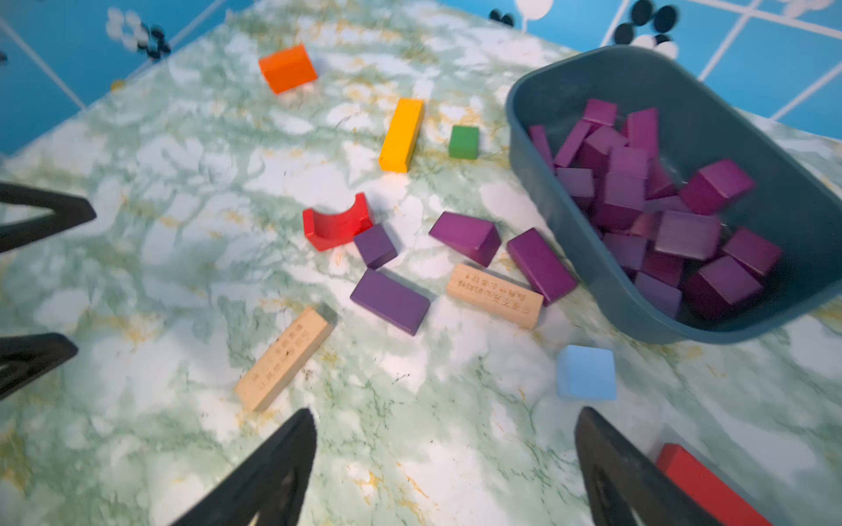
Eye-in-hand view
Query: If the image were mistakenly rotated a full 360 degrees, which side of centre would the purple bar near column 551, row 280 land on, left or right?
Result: right
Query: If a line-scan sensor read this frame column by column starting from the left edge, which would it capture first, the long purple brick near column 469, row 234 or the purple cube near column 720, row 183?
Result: the long purple brick
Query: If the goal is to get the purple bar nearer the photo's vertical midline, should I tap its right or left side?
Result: right
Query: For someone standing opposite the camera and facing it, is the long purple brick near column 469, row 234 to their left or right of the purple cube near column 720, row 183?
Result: right
